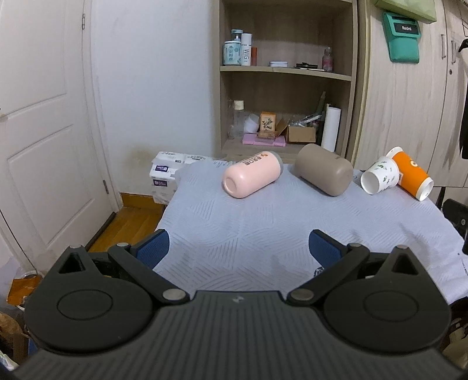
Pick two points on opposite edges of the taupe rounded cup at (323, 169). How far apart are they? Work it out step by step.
Real size ~ 7.6 cm
Edges: (313, 186), (334, 152)
Apparent size = sqrt((334 - 313)**2 + (186 - 152)**2) = 40 px
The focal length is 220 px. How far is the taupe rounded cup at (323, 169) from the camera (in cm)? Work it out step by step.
Depth = focal length * real size / apparent size = 220 * 7.6 / 40 = 41.8 cm
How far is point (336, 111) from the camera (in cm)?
73.9
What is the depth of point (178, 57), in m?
0.975
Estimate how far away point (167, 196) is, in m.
1.028
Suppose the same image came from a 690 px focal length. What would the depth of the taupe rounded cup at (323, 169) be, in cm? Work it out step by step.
Depth = focal length * real size / apparent size = 690 * 7.6 / 40 = 131.1 cm
